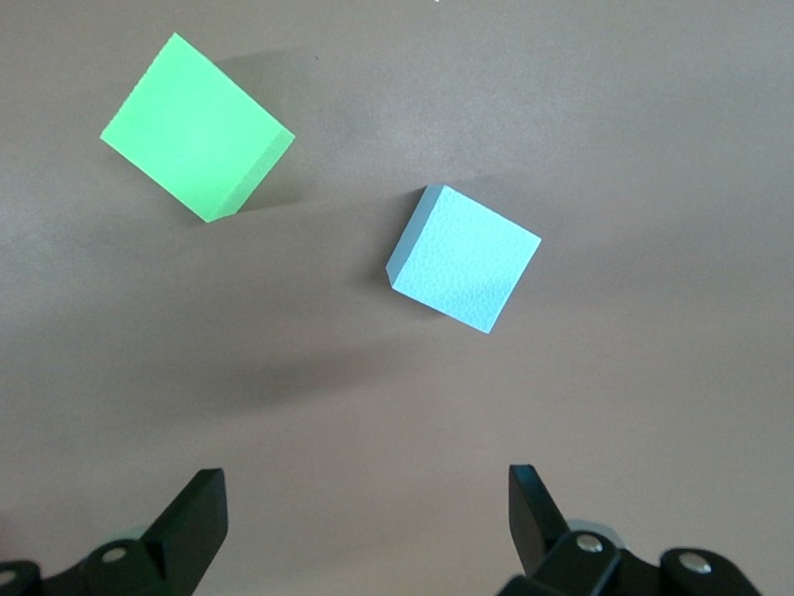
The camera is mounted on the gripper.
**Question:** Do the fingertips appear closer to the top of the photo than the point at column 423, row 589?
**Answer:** yes

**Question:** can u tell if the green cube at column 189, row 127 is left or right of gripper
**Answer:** left

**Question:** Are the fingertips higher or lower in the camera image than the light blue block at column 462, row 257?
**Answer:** lower

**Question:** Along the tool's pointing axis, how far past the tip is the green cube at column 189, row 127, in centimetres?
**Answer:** 7.4

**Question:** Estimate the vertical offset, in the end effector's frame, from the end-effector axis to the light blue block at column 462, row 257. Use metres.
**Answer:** up 0.071

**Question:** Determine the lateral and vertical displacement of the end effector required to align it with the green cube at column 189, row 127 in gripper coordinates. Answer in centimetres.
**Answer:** left 8.6; up 13.2

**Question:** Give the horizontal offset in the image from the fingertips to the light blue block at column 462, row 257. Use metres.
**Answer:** right 0.044

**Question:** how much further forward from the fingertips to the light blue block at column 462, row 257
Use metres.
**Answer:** 0.097

